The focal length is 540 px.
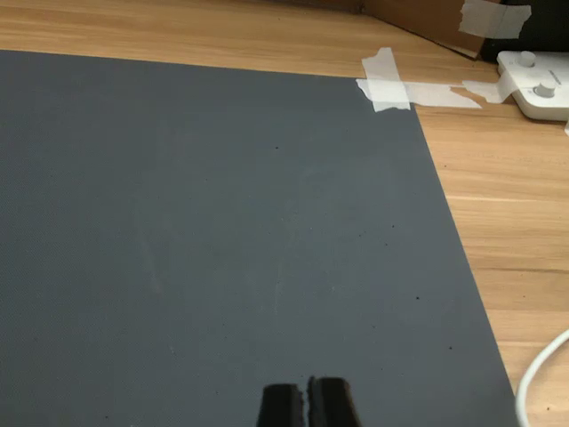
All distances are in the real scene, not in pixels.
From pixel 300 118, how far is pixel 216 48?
0.115 m

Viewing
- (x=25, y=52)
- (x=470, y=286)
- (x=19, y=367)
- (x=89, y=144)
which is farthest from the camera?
(x=25, y=52)

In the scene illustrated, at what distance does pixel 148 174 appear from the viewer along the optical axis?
352 millimetres

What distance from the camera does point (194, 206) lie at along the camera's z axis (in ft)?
1.105

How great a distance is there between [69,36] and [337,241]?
298mm

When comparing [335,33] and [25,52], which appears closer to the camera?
[25,52]

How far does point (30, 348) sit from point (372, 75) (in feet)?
1.117

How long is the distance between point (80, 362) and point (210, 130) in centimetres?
19.1

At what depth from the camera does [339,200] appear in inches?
13.97

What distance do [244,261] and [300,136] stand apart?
4.98 inches

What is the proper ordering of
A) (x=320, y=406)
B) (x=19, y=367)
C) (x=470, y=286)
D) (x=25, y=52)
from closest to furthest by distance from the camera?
(x=320, y=406)
(x=19, y=367)
(x=470, y=286)
(x=25, y=52)

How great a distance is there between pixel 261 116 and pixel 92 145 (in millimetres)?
123

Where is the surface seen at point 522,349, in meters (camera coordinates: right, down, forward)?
(0.126, 0.072, 0.291)

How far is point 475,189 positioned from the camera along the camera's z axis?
14.91 inches

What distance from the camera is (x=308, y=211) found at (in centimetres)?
34.5

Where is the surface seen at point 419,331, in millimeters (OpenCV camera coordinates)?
(72, 63, 291)

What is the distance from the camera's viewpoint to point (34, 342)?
26.3cm

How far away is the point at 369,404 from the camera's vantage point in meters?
0.260

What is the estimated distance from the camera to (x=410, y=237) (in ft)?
1.112

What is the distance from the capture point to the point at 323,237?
33.1cm

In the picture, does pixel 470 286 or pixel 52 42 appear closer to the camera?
pixel 470 286

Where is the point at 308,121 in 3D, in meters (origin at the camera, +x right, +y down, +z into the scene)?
(0.017, -0.071, 0.412)

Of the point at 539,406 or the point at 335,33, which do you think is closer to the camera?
the point at 539,406
